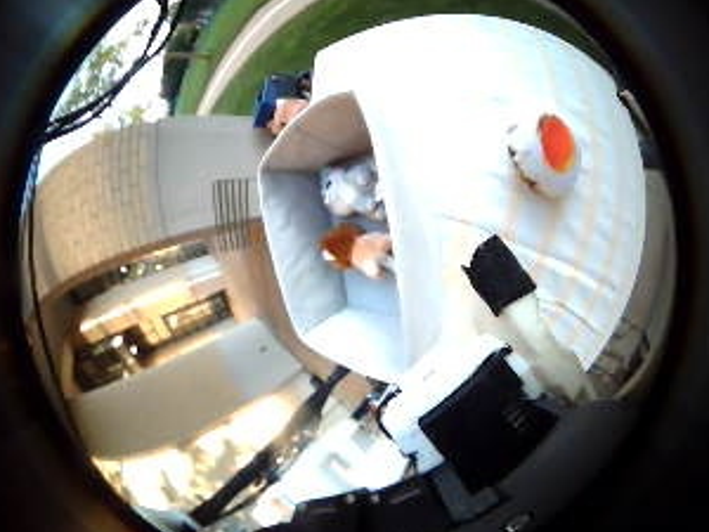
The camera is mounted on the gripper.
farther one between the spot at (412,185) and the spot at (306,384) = spot at (306,384)
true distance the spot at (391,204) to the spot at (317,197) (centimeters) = 25.8
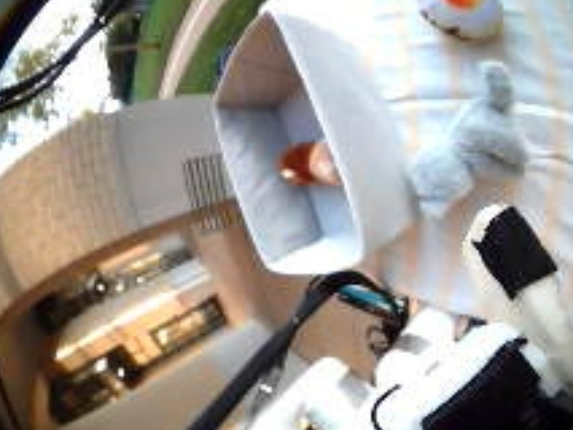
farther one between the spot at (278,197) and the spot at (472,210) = spot at (278,197)
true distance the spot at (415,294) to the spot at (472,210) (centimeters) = 18.0
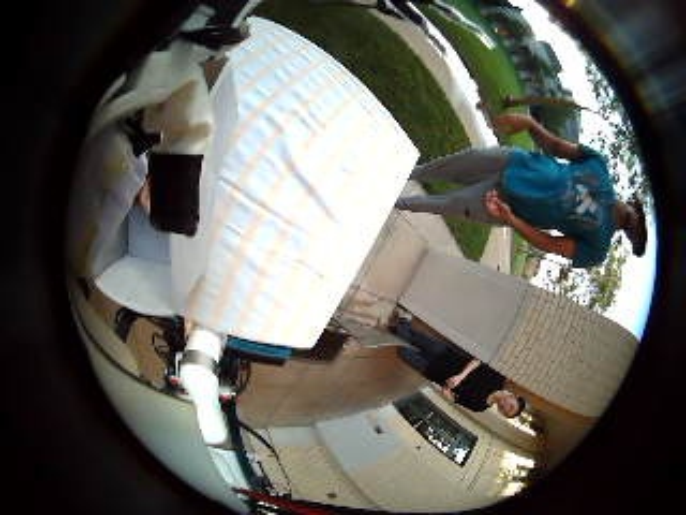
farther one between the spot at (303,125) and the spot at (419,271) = spot at (419,271)
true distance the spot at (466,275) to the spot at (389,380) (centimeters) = 248.0
